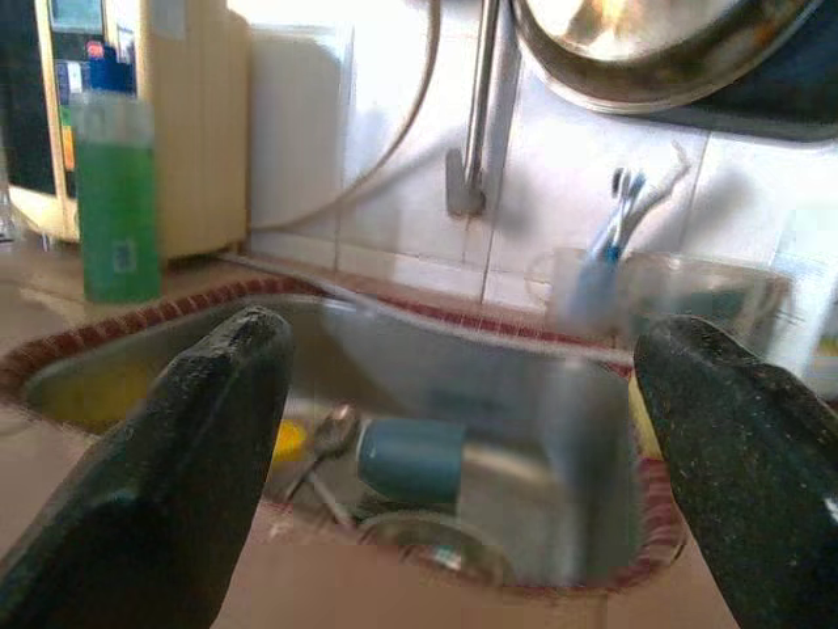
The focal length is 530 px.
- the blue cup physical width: 9.3 cm
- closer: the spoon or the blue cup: the blue cup
